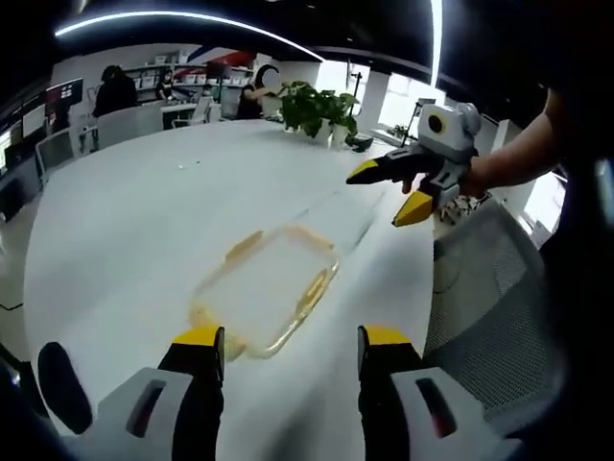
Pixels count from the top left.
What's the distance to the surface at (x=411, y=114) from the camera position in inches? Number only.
170.8
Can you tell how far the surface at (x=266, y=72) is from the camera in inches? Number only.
54.9
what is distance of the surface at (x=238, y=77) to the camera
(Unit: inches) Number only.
167.0
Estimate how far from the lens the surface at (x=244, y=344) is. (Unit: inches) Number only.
6.4
